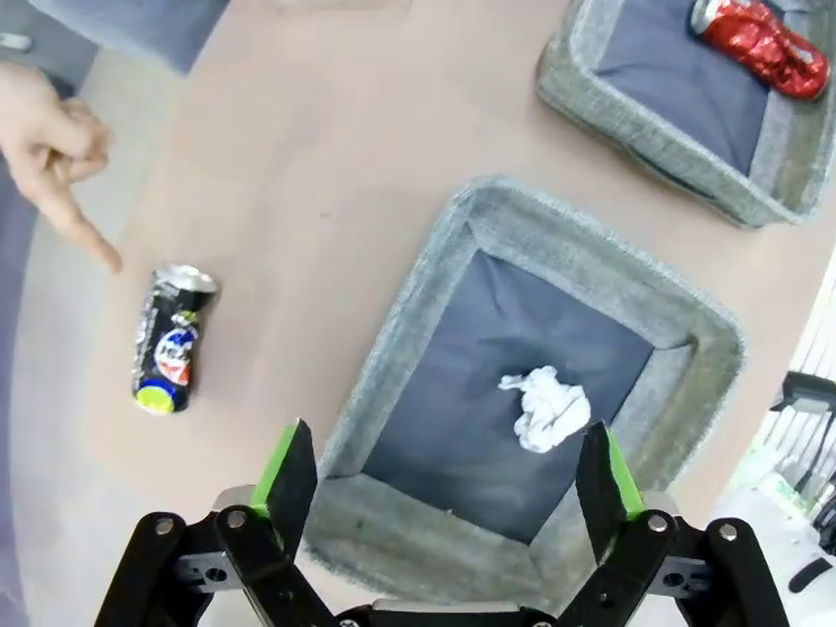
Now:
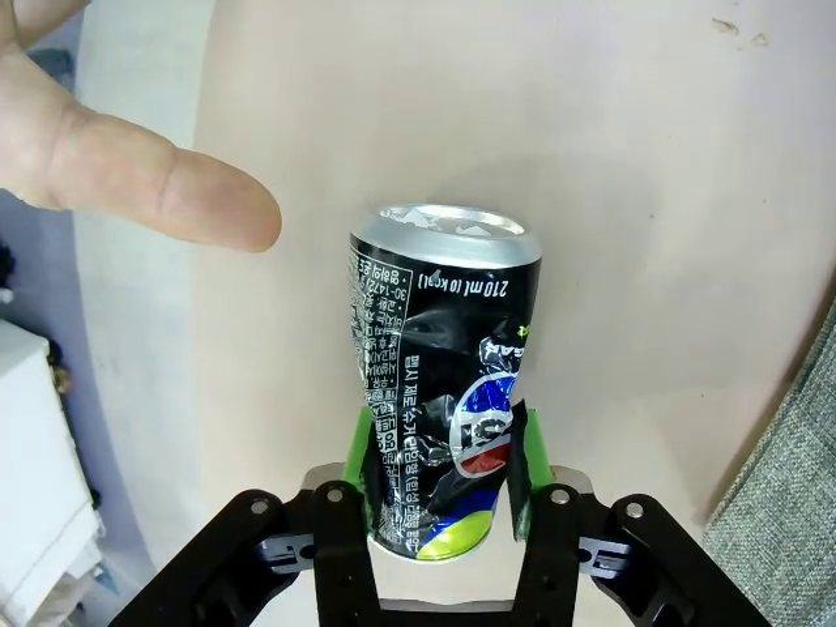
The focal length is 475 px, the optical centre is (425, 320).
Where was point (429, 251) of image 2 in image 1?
[174, 283]
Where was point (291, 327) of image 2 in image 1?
[142, 314]
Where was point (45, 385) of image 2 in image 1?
out of view
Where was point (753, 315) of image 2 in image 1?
[326, 349]
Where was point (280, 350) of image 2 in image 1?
[135, 324]
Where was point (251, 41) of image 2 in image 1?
[156, 192]
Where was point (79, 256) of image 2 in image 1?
[29, 263]
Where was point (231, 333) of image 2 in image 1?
[118, 311]
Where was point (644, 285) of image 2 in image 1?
[272, 324]
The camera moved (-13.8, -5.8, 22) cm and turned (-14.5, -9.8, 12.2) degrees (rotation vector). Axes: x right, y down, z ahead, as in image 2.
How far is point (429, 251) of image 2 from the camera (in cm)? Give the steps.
Match in image 1: (174, 283)
Lens distortion: too large to triangulate
Depth ≈ 10.4 cm
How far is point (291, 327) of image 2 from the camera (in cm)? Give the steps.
Match in image 1: (142, 314)
Lens distortion: too large to triangulate
Depth ≈ 17.6 cm
